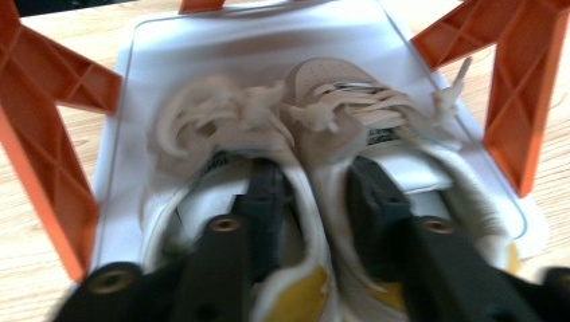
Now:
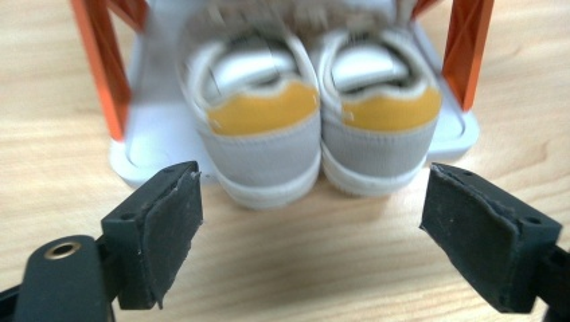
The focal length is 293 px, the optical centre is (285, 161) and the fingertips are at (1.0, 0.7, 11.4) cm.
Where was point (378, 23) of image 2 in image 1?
[411, 122]
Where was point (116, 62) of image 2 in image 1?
[71, 176]
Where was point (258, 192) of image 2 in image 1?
out of view
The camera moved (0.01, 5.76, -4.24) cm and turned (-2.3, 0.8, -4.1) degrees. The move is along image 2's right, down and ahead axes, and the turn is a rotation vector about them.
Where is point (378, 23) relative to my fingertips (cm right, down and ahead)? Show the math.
Match in image 1: (411, 122)
Lens distortion: small
Without the rotation = (411, 122) rotated by (2.3, -0.8, 4.1) degrees = (410, 119)
Shift in y = 119 − 23 = 96 px
Pixels from centre = 119 − 161 = -42 px
Depth = (focal length × move down − pixels from centre × move ahead) ÷ shift = (293 × 5.76 − (-42) × (-4.24)) ÷ 96 = (1687.68 − 178.08) ÷ 96 = 1509.6 ÷ 96 = 15.7 cm
Right of the camera = (x − centre x) × depth ÷ focal length = (378 − 285) × 15.7 ÷ 293 = 5.0 cm
Down from the camera = (y − centre y) × depth ÷ focal length = (23 − 161) × 15.7 ÷ 293 = -7.4 cm
Offset = (right, down, depth) − fingertips = (5.0, -7.4, 15.7) − (1.0, 0.7, 11.4) = (4.0, -8.1, 4.3) cm
Would the fingertips close on that exact spot? no
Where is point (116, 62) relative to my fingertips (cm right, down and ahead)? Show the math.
Match in image 1: (71, 176)
Lens distortion: small
Without the rotation = (71, 176) rotated by (2.3, -0.8, 4.1) degrees = (65, 149)
Shift in y = 149 − 62 = 87 px
Pixels from centre = 149 − 161 = -12 px
Depth = (focal length × move down − pixels from centre × move ahead) ÷ shift = (293 × 5.76 − (-12) × (-4.24)) ÷ 87 = (1687.68 − 50.88) ÷ 87 = 1636.8 ÷ 87 = 18.8 cm
Right of the camera = (x − centre x) × depth ÷ focal length = (116 − 285) × 18.8 ÷ 293 = -10.8 cm
Down from the camera = (y − centre y) × depth ÷ focal length = (62 − 161) × 18.8 ÷ 293 = -6.4 cm
Offset = (right, down, depth) − fingertips = (-10.8, -6.4, 18.8) − (1.0, 0.7, 11.4) = (-11.8, -7.1, 7.4) cm
Would the fingertips close on that exact spot? no
